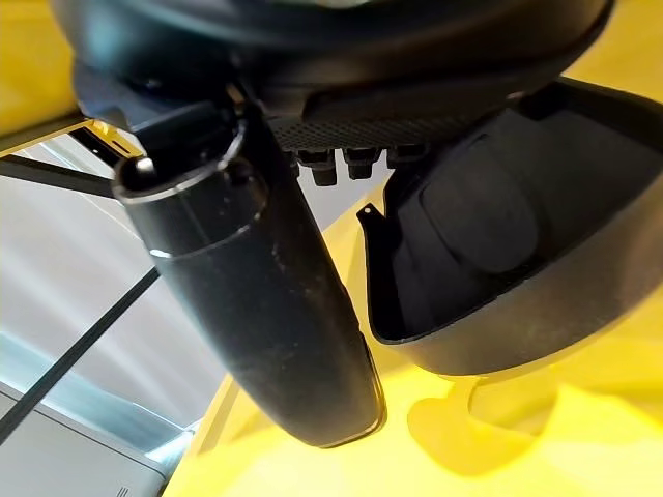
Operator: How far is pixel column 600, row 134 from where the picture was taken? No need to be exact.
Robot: About 16 cm from the camera.
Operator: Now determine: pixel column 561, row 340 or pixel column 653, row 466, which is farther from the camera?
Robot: The more distant is pixel column 561, row 340.
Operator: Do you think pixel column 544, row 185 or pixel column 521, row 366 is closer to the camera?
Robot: Pixel column 521, row 366, it seems.
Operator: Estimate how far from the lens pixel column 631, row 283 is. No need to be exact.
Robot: 10 cm, roughly.
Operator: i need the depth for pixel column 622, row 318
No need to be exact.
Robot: I'd say 10 cm.
